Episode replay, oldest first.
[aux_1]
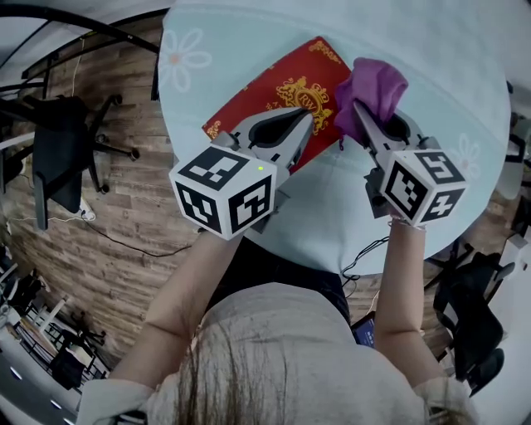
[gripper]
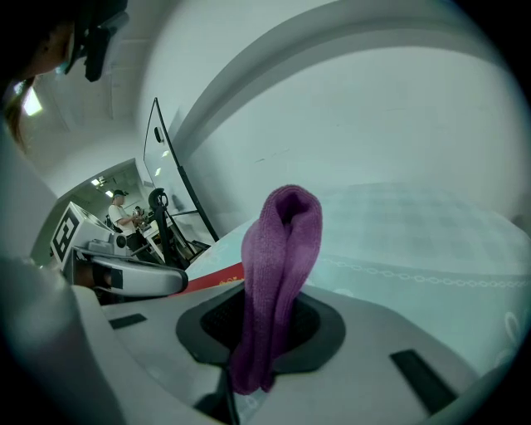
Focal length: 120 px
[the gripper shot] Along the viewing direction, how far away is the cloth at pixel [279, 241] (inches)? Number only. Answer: 3.3
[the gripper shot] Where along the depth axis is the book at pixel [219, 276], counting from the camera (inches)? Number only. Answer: 8.6
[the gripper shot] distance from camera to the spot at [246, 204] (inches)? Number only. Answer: 37.6
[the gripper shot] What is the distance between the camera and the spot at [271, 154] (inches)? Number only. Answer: 25.5
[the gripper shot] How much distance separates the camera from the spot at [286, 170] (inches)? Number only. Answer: 25.5
